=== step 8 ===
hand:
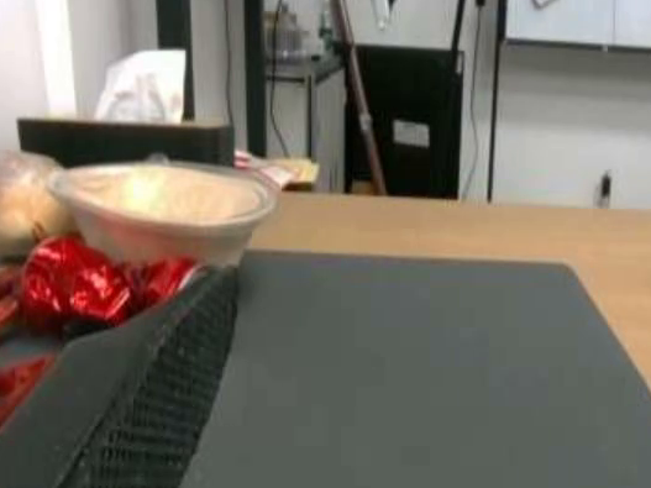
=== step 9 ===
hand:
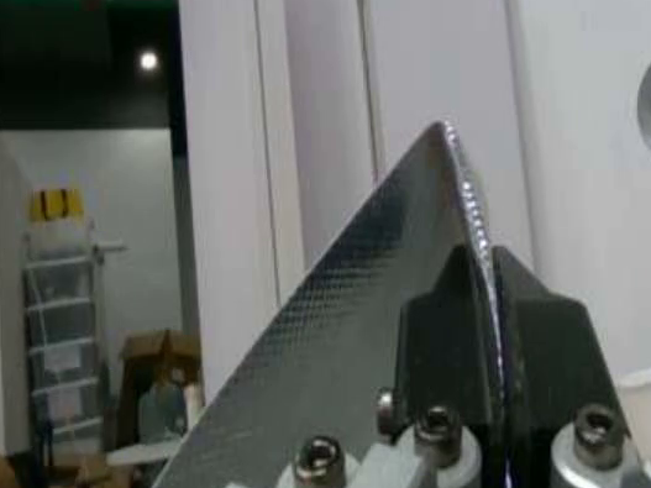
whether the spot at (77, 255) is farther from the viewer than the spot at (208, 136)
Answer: yes
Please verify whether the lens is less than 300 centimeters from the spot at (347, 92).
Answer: yes
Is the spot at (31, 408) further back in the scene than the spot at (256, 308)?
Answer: yes
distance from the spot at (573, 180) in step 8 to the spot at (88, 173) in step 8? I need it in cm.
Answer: 279 centimeters
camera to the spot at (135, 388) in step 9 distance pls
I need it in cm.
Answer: 456 centimeters
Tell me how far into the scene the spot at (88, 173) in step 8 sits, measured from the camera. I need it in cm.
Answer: 59 centimeters
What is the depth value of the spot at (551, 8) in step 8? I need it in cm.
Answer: 245 centimeters
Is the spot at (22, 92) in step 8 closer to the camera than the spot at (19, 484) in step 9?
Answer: yes
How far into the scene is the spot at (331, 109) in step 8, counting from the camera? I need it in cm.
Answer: 288 centimeters
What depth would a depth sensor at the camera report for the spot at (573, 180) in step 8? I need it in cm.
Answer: 294 centimeters
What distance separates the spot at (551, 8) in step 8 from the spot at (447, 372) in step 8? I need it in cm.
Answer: 237 centimeters
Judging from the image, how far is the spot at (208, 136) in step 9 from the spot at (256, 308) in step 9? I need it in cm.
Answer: 38 centimeters
